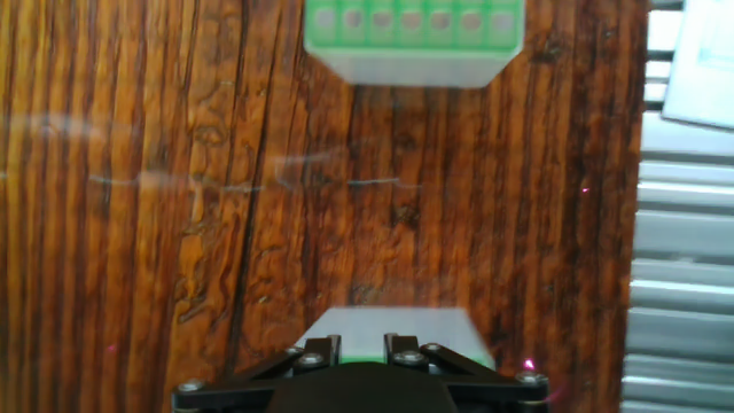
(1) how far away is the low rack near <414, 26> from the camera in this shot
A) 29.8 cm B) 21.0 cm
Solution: A
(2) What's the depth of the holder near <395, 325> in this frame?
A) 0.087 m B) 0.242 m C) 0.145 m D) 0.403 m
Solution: D
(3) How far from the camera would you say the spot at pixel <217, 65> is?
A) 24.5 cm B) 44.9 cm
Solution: B
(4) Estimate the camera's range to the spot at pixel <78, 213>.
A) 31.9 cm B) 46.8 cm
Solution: B
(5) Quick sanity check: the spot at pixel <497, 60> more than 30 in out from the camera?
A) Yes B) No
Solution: B
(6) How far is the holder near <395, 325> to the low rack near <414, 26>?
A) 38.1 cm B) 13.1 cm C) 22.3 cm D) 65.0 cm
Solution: C
